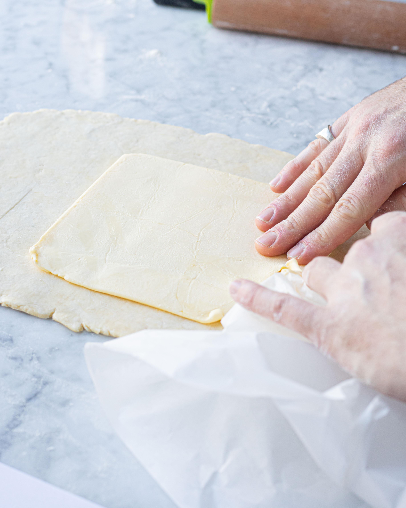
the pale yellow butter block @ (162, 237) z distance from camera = 53 centimeters.
